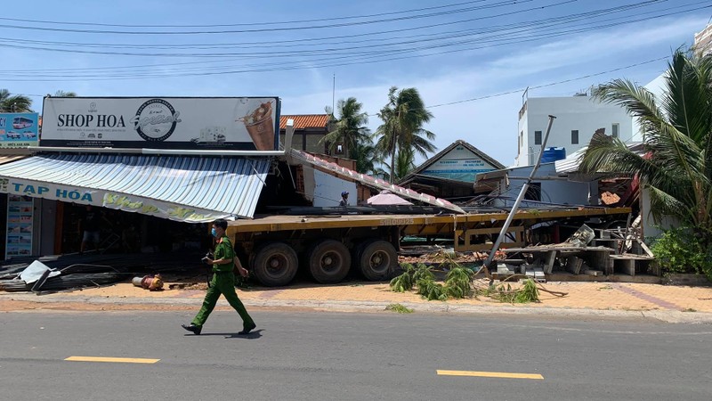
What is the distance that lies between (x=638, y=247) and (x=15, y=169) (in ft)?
51.6

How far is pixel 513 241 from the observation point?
15461 millimetres

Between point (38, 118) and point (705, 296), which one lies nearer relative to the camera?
point (705, 296)

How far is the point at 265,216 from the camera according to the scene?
44.2 ft

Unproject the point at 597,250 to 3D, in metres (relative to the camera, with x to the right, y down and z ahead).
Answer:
(5.98, 1.24, 13.82)

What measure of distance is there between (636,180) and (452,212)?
5.30 meters

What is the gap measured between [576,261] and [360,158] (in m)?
29.0

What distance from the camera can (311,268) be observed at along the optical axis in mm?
12773

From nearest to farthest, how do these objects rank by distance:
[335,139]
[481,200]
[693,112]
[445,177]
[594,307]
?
[594,307]
[693,112]
[481,200]
[445,177]
[335,139]

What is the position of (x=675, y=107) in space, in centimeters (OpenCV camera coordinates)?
(773, -225, 1348)

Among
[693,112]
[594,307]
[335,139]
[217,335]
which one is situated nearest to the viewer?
[217,335]

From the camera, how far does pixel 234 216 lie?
12273mm

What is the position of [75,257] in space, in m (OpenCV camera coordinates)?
(-7.40, 1.51, 14.71)

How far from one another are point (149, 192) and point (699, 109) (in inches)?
517

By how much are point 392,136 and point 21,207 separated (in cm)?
2618

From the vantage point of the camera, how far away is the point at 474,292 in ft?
37.9

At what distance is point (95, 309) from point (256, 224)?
11.4ft

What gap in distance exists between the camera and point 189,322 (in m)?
8.79

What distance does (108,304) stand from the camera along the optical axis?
10.9 metres

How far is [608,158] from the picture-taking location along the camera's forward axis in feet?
46.1

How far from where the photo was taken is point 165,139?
16094 mm

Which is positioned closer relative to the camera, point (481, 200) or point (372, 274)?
point (372, 274)

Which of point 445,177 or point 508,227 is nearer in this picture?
point 508,227
